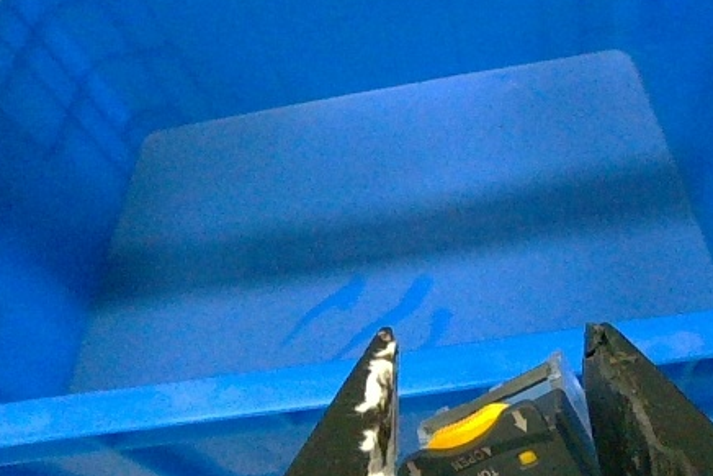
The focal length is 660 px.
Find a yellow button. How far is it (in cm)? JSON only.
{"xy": [457, 434], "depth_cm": 10.2}
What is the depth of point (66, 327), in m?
0.416
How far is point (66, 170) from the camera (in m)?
0.434
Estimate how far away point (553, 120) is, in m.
0.468
